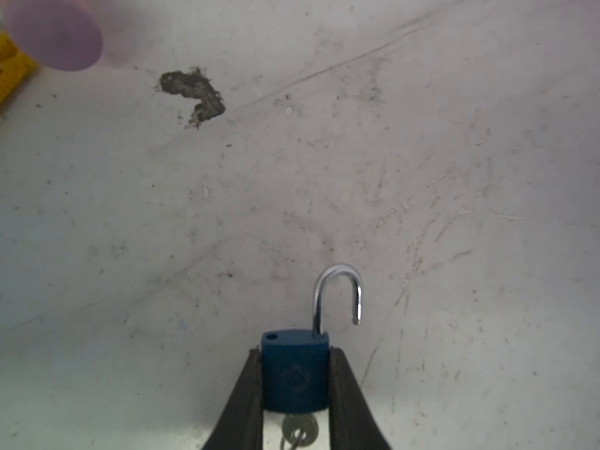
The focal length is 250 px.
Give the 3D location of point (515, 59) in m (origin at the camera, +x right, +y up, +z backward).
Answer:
(0.122, 0.088, -0.143)

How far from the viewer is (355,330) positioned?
11.7 cm

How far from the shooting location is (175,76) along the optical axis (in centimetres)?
11.8

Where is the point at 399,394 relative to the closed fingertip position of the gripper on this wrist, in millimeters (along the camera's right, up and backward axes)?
(47, -22, -21)

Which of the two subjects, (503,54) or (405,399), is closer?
(405,399)

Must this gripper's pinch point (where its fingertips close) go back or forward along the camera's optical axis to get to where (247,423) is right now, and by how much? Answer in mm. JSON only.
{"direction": "back", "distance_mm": 34}

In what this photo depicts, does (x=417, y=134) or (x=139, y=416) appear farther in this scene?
(x=417, y=134)

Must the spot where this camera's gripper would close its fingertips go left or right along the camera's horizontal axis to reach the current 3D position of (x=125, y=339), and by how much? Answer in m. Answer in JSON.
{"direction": "left", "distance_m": 0.070}

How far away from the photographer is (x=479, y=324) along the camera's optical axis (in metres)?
0.124

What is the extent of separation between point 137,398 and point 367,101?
162 millimetres

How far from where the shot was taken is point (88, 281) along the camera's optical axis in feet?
0.344

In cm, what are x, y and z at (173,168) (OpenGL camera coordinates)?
(-5.7, 2.4, -11.4)

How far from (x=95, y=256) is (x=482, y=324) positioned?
0.179 m

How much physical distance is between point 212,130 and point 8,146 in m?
0.085

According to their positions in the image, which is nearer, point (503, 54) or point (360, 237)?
point (360, 237)

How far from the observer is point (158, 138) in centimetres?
11.4

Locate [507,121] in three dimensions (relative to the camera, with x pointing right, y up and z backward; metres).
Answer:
(0.113, 0.053, -0.138)

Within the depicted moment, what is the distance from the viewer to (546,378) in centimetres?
12.6

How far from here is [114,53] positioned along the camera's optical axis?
0.115 metres

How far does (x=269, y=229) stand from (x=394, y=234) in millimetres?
61

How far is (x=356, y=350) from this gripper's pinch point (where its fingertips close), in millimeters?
35

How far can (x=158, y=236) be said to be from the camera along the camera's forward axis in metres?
0.110

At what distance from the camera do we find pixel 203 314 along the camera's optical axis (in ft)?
0.358

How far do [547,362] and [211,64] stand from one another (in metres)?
0.214

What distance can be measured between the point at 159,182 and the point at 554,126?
20.9cm
